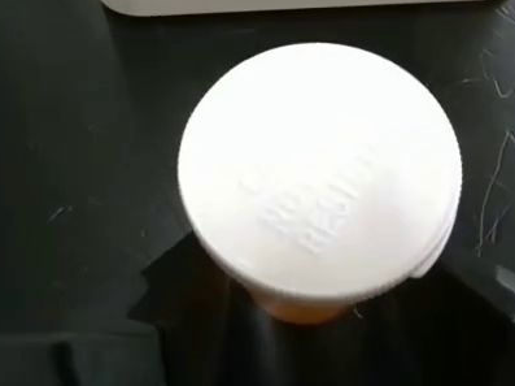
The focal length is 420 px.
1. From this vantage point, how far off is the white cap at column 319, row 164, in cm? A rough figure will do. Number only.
7
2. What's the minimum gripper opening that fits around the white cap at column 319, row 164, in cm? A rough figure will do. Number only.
5
